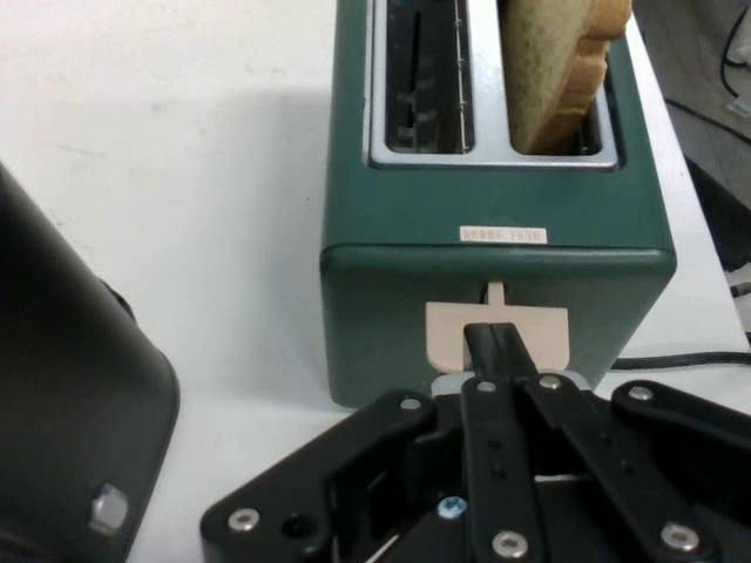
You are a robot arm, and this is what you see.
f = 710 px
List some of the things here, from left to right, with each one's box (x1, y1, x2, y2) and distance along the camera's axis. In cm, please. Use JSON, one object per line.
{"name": "green toaster", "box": [320, 0, 676, 406], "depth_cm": 25.5}
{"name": "bread slice", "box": [501, 0, 631, 155], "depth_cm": 28.5}

